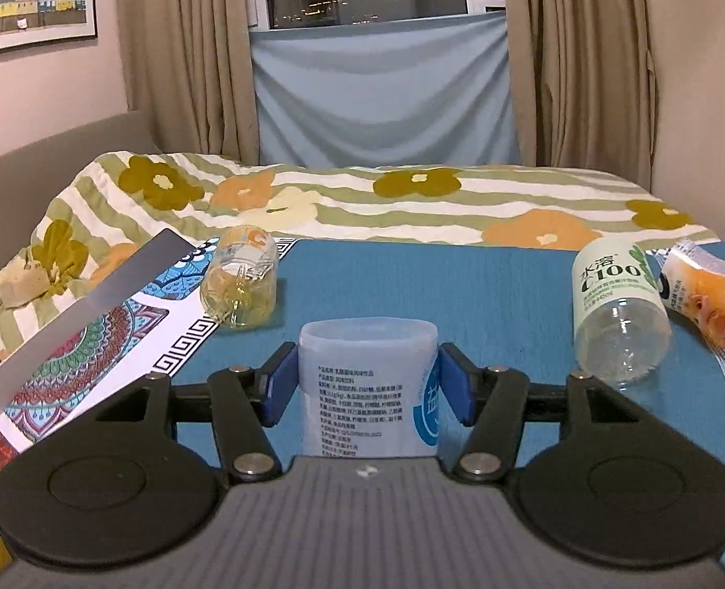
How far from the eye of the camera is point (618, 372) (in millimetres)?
184

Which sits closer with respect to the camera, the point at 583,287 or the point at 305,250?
the point at 583,287

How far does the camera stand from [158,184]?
1.121m

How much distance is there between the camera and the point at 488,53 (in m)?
1.216

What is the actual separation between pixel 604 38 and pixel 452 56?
613mm

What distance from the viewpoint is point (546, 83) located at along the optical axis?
1131mm

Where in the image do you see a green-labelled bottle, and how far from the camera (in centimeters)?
(618, 304), 17.4 centimeters

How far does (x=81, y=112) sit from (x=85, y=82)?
0.138m

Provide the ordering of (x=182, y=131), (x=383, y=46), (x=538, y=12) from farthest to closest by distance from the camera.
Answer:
1. (x=182, y=131)
2. (x=383, y=46)
3. (x=538, y=12)

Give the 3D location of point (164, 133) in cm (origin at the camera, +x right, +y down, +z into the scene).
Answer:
(-91.3, -71.9, 148.8)

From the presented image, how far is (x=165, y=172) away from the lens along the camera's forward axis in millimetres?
1195

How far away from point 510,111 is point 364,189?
2.492ft

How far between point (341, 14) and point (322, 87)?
1.110 ft

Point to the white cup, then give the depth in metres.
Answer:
(368, 382), 0.117 metres

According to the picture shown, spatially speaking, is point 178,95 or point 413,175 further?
point 178,95

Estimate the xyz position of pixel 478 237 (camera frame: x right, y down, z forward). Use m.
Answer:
(0.248, -0.121, 0.793)

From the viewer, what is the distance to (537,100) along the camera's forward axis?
1196mm

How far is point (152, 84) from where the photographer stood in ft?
4.482

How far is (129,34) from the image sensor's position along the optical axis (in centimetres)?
121.2
